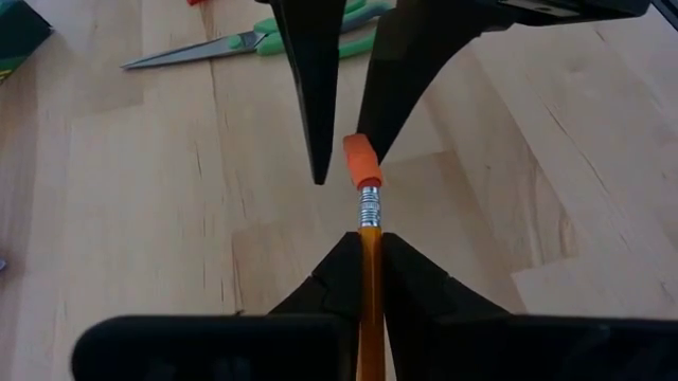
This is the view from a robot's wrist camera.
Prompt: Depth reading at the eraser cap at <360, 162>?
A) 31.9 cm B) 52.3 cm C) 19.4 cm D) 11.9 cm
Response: D) 11.9 cm

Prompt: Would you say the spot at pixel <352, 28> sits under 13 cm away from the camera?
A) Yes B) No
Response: B) No

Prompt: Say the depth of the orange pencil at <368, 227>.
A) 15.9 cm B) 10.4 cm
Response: B) 10.4 cm

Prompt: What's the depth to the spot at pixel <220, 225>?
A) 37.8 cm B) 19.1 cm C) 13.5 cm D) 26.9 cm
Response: B) 19.1 cm

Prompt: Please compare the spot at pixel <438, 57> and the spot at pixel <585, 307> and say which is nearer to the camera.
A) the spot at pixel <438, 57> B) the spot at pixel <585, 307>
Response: A) the spot at pixel <438, 57>

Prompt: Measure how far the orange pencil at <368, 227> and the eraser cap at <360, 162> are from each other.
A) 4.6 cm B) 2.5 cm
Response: B) 2.5 cm

